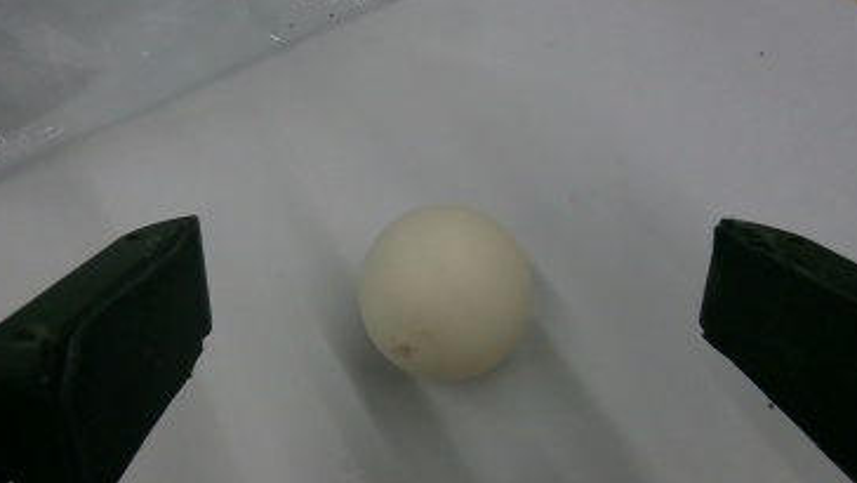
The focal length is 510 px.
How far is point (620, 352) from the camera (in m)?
0.130
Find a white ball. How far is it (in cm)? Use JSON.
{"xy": [443, 279], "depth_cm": 10.2}
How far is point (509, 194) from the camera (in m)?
0.153
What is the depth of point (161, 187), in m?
0.157
